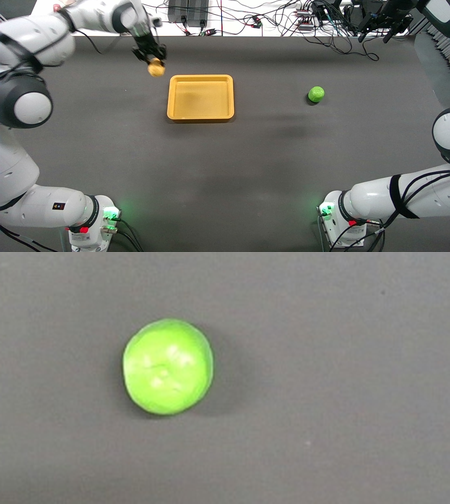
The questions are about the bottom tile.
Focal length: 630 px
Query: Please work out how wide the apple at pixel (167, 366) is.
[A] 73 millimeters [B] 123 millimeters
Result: [A] 73 millimeters
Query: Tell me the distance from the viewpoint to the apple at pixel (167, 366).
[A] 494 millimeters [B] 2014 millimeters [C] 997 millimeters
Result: [A] 494 millimeters
